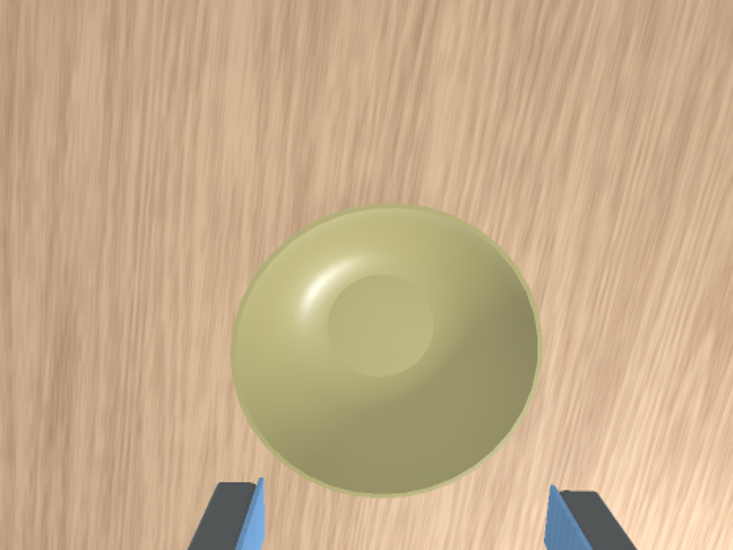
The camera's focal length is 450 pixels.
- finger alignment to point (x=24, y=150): 23.7 centimetres left; 7.8 centimetres up
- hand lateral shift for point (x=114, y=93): 17.4 centimetres left
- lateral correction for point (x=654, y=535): right
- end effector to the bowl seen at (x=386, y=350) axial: 23.2 centimetres
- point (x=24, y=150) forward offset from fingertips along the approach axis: 22.7 centimetres
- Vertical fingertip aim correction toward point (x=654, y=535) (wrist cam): down
